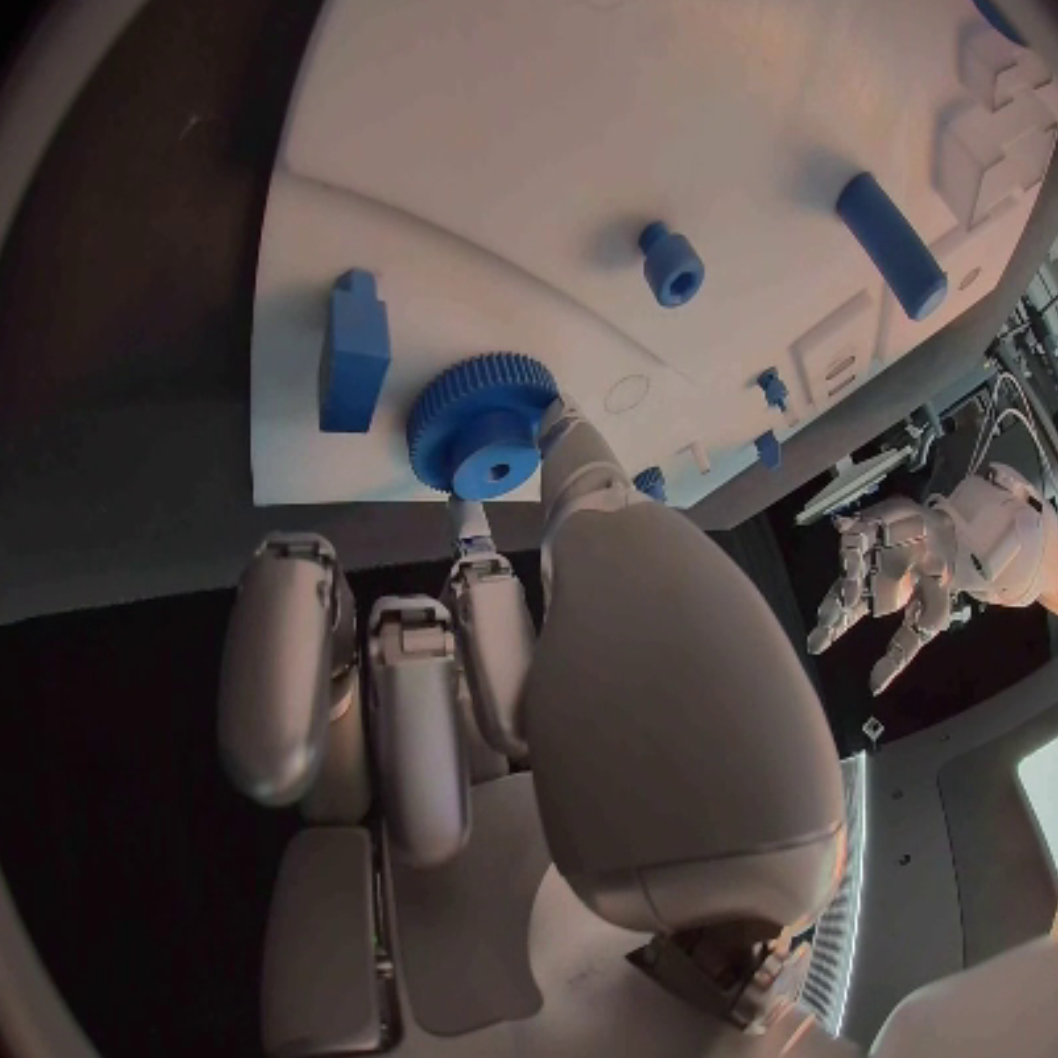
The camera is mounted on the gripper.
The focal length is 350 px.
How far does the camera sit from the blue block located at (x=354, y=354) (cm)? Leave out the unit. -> 6
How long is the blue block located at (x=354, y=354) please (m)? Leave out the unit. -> 0.03
